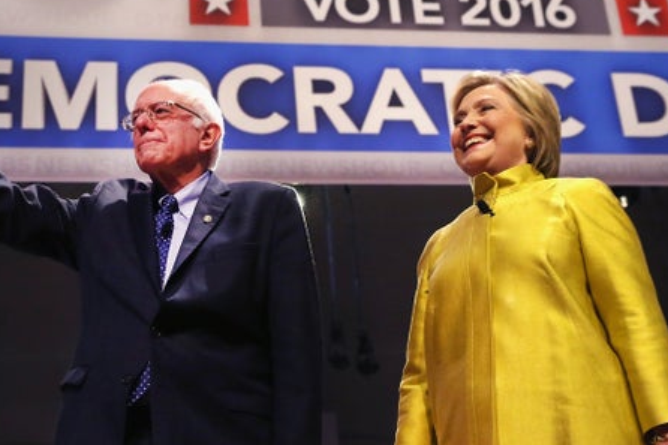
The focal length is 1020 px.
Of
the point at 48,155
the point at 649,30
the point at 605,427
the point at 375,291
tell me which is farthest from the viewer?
the point at 375,291

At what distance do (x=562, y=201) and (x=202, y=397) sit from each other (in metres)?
0.58

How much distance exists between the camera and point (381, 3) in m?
3.23

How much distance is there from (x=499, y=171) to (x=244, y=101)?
152 centimetres

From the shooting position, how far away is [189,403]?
4.49 ft

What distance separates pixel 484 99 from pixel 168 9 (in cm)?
171

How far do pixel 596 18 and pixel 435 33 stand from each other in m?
0.53

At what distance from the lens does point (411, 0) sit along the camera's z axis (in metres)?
3.26

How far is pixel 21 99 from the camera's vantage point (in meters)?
2.85

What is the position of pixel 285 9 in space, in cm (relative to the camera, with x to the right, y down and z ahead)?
(-15, -66, 318)

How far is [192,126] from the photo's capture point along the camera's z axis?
5.48 feet

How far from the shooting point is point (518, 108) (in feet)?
5.31

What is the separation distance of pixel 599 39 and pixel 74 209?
210cm

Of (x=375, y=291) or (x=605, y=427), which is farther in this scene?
(x=375, y=291)

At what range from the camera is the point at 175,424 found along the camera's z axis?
135 cm

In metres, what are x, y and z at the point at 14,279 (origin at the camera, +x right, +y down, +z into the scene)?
(-2.37, 0.42, 7.43)

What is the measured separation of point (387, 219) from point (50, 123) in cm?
529

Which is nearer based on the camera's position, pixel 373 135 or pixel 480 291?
pixel 480 291

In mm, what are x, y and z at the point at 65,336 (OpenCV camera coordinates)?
(-1959, 829, 7313)

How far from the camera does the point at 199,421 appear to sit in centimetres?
136

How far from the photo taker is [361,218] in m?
7.92

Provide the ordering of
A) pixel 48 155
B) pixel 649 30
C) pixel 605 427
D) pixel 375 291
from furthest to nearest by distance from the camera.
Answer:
pixel 375 291 > pixel 649 30 > pixel 48 155 > pixel 605 427
